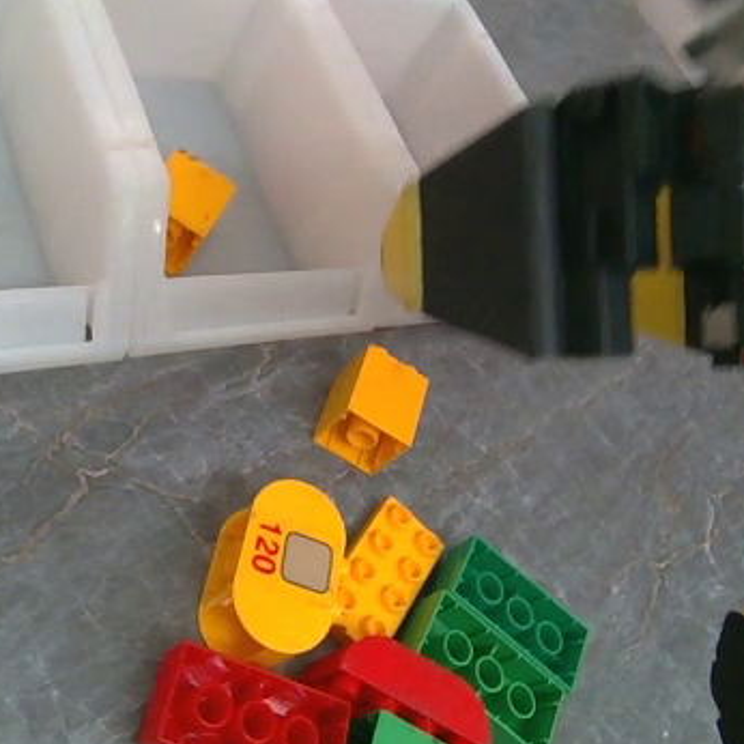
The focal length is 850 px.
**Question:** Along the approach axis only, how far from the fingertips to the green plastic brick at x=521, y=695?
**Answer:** About 16.6 centimeters, forward only.

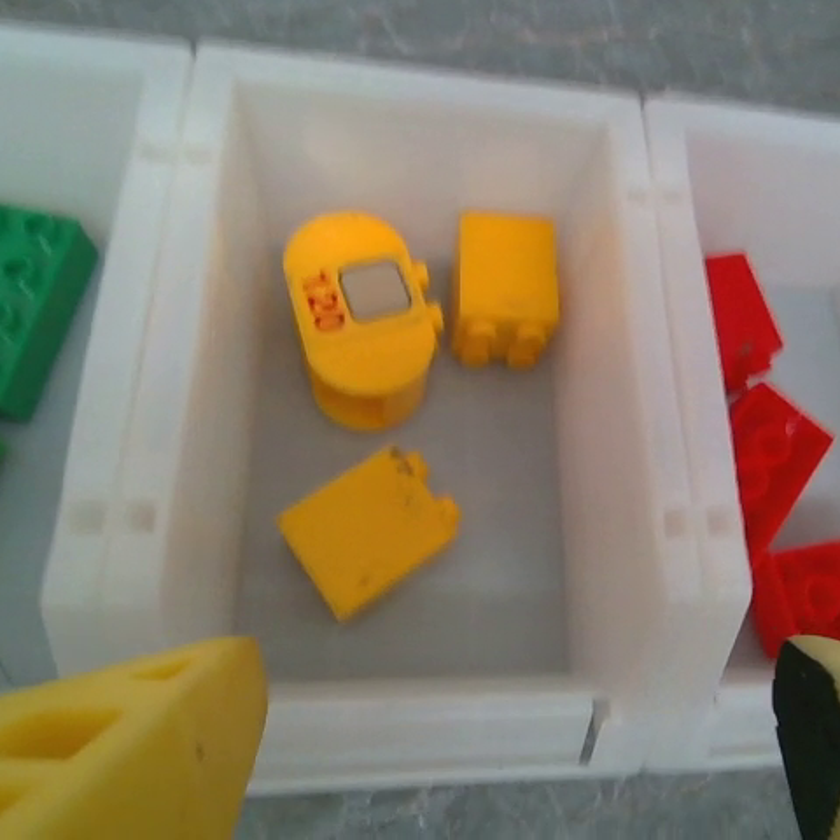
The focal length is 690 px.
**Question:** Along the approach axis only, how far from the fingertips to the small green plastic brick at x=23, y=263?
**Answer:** About 13.4 centimeters, forward only.

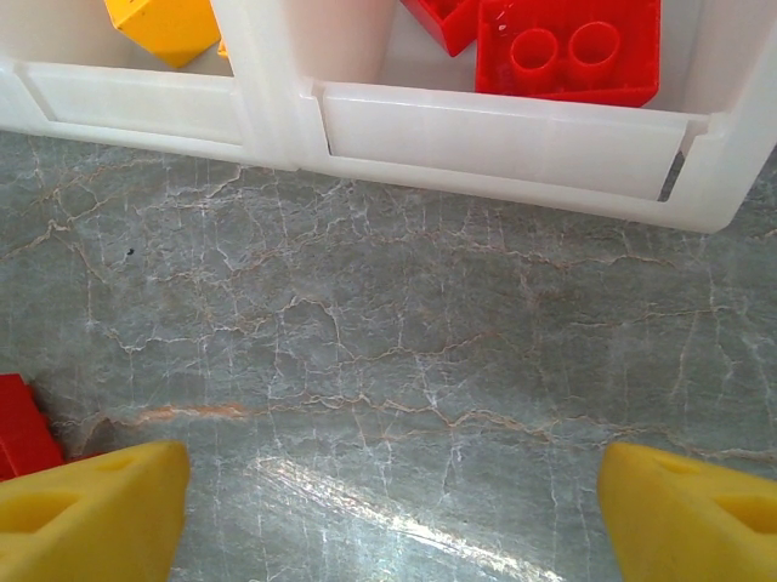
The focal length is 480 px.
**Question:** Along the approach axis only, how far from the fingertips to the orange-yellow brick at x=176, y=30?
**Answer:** About 13.6 centimeters, forward only.

